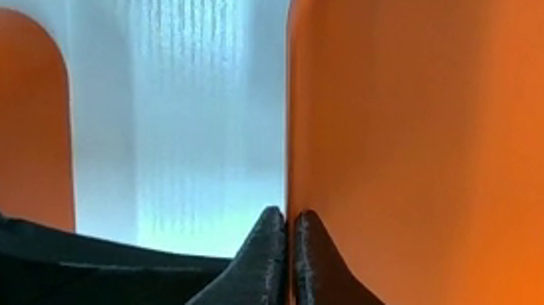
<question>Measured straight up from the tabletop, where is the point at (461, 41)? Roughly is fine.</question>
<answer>~5cm</answer>
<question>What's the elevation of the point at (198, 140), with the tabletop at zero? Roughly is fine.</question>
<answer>~0cm</answer>
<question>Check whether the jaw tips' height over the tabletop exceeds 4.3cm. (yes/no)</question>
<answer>yes</answer>
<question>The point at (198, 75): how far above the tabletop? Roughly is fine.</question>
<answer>~0cm</answer>
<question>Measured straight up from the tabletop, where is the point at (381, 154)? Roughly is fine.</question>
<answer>~6cm</answer>
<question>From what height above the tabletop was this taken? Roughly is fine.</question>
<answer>~21cm</answer>
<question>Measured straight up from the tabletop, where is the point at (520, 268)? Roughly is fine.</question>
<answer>~4cm</answer>
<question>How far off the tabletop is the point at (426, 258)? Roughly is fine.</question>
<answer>~5cm</answer>
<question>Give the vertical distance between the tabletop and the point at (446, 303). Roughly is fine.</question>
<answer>~5cm</answer>
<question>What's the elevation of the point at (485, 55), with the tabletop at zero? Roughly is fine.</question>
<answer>~5cm</answer>
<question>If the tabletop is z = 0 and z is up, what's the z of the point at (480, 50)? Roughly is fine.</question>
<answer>~5cm</answer>
